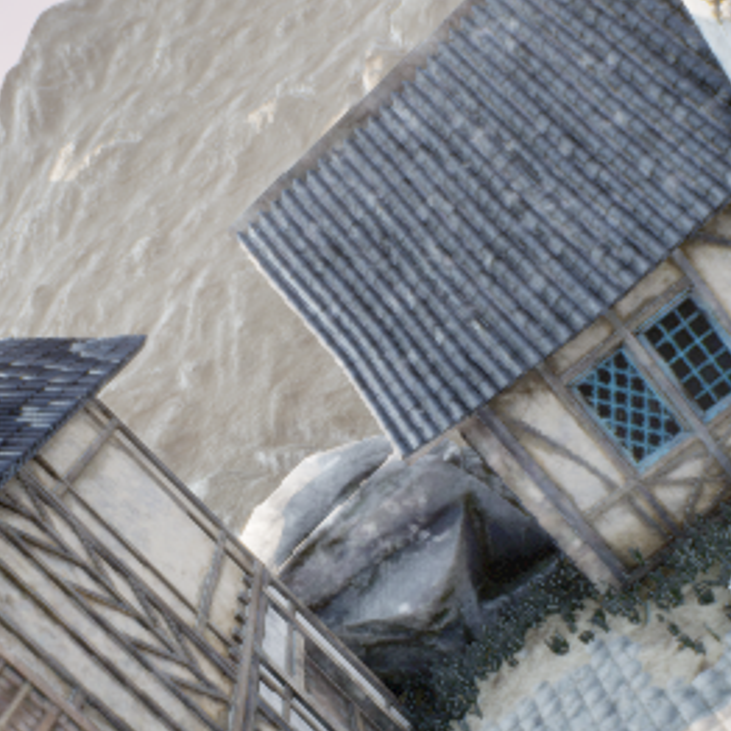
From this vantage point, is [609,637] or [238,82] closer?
[609,637]

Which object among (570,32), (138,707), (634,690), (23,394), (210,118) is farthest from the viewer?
(210,118)

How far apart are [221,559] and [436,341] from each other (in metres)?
3.31

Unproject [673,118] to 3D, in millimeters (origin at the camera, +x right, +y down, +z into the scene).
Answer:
(3049, -2382, 9719)

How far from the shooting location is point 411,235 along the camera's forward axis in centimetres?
1043

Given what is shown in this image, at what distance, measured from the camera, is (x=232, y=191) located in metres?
65.2

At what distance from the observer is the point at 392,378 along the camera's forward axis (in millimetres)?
9792

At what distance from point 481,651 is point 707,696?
140 inches

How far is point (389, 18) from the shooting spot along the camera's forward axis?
6919 cm

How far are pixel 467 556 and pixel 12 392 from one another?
637cm

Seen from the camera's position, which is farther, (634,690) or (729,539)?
(729,539)

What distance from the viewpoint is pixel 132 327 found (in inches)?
2324

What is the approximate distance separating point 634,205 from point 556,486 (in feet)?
9.93

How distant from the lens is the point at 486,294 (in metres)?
9.79

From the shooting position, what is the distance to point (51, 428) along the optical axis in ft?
22.3

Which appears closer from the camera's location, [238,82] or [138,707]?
[138,707]

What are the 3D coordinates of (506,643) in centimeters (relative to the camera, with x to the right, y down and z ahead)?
(171, 346, 1075)

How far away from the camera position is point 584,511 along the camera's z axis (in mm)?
10156

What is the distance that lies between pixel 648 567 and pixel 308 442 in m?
28.6

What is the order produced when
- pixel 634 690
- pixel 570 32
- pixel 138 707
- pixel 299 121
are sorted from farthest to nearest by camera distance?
pixel 299 121 → pixel 570 32 → pixel 634 690 → pixel 138 707

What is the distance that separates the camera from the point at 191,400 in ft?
152

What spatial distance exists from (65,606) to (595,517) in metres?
6.17

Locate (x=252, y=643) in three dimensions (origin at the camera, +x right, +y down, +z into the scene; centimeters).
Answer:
(-114, 278, 849)
